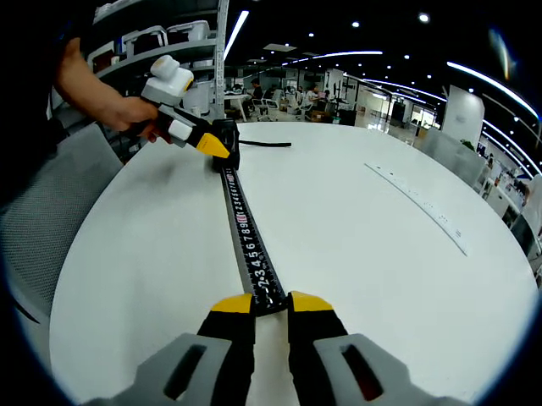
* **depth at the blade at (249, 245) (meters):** 0.16
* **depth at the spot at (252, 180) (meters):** 0.28
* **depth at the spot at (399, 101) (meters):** 4.26
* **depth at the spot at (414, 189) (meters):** 0.30
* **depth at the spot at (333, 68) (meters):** 4.41
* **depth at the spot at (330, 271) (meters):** 0.16
